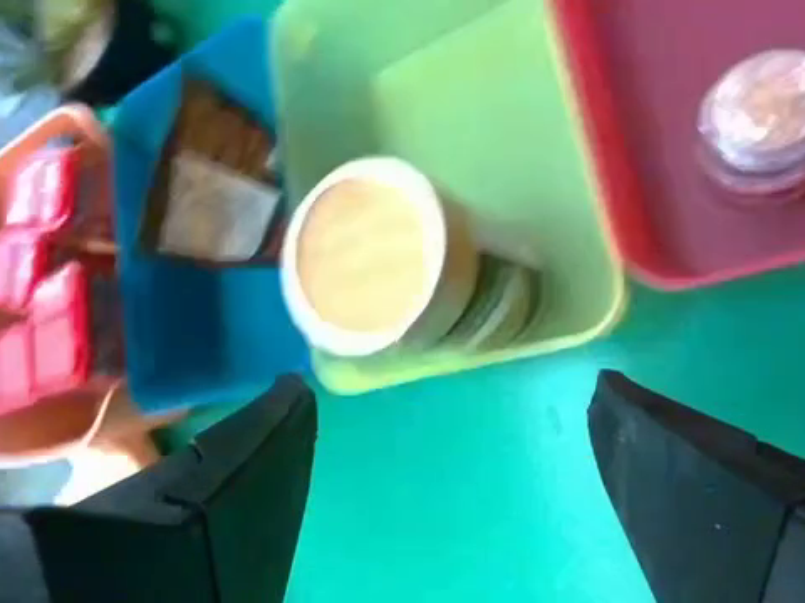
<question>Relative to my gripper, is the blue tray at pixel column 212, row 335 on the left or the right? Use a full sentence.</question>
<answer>With respect to the fingers, the blue tray at pixel column 212, row 335 is located on the left.</answer>
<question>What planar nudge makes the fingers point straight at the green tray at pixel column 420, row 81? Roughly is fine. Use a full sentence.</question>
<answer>Pointing the fingers straight at the green tray at pixel column 420, row 81 calls for a shift of 0 cm to the left and 7 cm up.</answer>
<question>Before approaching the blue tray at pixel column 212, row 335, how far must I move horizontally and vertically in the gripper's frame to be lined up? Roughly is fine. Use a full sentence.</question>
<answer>In the end effector's frame, pointing the fingers straight at the blue tray at pixel column 212, row 335 calls for a shift of 13 cm to the left and 8 cm down.</answer>
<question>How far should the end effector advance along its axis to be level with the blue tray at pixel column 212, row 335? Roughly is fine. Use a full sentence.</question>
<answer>The forward offset of the blue tray at pixel column 212, row 335 from the gripper's fingertips along the approach axis is 22 cm.</answer>
